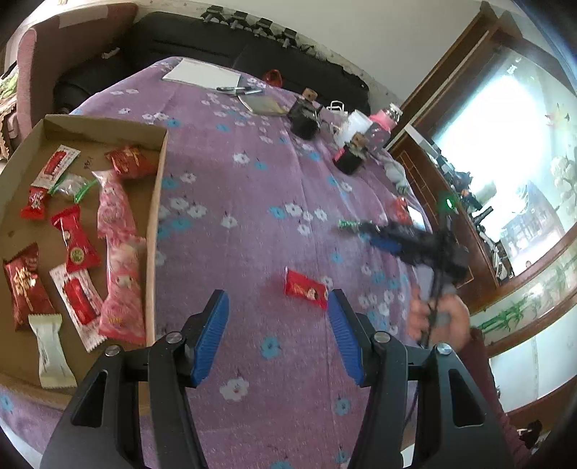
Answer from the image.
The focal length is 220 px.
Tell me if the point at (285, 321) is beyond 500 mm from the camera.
No.
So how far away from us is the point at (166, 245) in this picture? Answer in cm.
20.0 cm.
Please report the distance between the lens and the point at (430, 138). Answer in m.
1.254 m.
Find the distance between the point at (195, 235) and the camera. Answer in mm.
223 mm.
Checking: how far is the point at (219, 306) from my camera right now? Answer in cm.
10.1 cm.
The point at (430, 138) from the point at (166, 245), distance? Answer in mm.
1797 mm.
